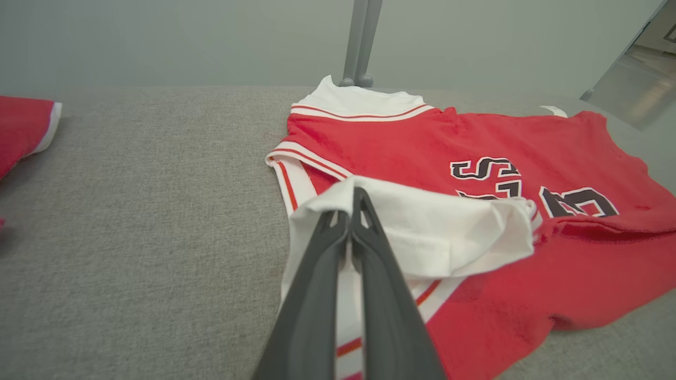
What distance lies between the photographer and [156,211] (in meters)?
0.154

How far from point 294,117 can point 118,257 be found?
158mm

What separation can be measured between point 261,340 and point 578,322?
0.174m

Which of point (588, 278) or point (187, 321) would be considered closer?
point (187, 321)

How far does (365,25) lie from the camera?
545mm

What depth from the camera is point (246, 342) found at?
11.7 centimetres

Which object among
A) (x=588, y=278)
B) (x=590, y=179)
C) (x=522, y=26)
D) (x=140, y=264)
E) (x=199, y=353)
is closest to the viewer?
(x=199, y=353)

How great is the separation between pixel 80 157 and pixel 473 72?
0.830 metres

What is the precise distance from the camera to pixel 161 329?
11.5cm

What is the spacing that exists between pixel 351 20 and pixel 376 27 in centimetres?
6.6

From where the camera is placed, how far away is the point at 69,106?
21.7 centimetres

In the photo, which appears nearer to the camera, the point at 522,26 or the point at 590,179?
the point at 590,179

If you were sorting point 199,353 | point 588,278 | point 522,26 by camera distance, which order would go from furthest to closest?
point 522,26 → point 588,278 → point 199,353

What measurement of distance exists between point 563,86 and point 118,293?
46.97 inches

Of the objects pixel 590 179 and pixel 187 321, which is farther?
pixel 590 179

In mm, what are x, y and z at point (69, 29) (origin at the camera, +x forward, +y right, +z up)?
(403, -454, 260)

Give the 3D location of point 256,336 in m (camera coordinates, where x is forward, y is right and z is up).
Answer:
(0.119, -0.038, -0.072)

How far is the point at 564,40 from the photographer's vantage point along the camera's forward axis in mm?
706

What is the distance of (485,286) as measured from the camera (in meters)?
0.146

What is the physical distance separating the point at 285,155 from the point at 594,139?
14.24 inches

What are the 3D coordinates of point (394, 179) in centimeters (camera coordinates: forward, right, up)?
(19.5, 4.3, 0.2)

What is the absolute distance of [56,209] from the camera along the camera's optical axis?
0.144m

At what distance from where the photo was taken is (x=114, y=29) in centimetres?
42.4
